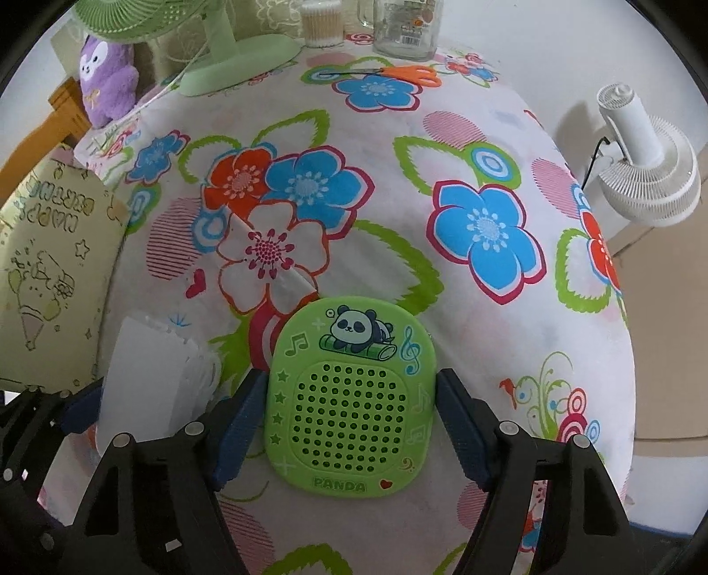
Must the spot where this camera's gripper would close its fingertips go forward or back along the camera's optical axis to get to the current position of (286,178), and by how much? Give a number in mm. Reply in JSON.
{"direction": "forward", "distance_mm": 32}

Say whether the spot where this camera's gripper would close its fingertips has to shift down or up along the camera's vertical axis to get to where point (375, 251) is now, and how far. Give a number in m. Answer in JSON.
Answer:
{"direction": "up", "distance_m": 0.063}

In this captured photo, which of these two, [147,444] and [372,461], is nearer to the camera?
[147,444]

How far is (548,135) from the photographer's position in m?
0.184

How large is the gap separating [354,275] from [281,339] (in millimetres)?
49

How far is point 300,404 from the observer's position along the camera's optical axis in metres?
0.108

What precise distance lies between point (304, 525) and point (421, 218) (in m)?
0.178

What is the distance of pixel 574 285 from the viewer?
134 mm

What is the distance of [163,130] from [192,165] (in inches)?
4.34

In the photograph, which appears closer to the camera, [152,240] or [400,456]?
[400,456]

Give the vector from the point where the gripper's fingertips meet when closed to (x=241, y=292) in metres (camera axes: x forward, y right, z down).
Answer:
(0.008, -0.060, -0.042)

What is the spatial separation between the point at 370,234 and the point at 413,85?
0.193 meters

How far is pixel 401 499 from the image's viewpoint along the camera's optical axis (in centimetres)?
10.4

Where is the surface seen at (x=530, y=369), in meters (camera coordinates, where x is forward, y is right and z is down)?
(0.120, 0.096, 0.036)

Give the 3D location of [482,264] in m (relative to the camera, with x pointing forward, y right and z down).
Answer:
(0.139, 0.073, -0.021)

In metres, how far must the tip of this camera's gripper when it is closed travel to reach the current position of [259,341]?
0.050

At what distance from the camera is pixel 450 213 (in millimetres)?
149

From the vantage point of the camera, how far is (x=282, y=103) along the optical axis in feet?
0.634

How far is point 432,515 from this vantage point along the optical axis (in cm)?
10.0

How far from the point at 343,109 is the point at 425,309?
0.586 feet

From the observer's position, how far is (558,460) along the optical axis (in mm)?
55

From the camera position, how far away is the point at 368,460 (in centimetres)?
10.2

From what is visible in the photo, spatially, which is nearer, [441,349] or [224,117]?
[441,349]

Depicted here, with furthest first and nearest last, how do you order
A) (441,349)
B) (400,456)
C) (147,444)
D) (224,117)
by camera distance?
(224,117) → (441,349) → (400,456) → (147,444)

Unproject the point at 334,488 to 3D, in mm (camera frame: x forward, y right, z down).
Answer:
(98, -7, 80)

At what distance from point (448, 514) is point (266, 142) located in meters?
0.266

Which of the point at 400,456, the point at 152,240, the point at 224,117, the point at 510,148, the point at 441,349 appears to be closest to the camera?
the point at 400,456
